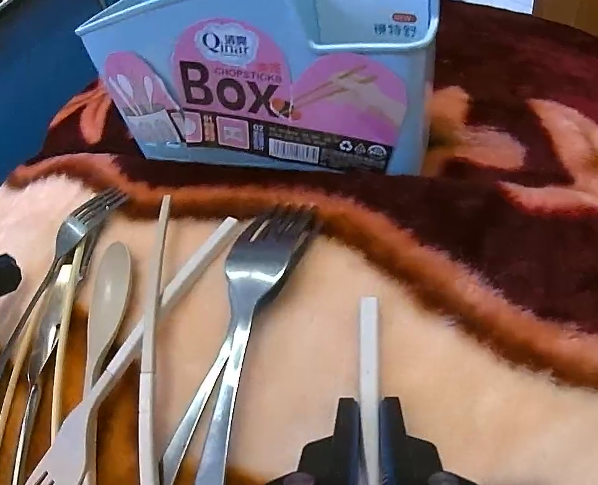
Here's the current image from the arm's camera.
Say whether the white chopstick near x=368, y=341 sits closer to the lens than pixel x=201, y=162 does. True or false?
true
